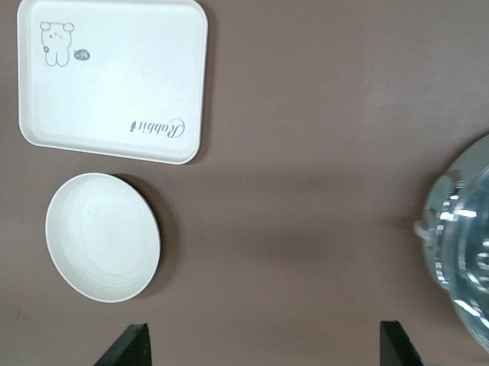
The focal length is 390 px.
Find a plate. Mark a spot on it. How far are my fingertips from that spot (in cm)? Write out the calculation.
Where the fingertips would meet: at (265, 329), depth ≈ 16.4 cm
Plate: at (102, 231), depth ≈ 59.7 cm
Forward = object depth − fingertip depth = 59.7 − 16.4 = 43.3 cm
Right of the fingertips ≈ -28.0 cm
Down from the fingertips ≈ 0.8 cm
Total distance = √(forward² + right² + down²) = √(43.3² + (-28.0)² + 0.8²) = 51.6 cm
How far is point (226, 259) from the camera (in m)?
0.556
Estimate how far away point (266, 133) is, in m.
0.517
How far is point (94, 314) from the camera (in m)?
0.629
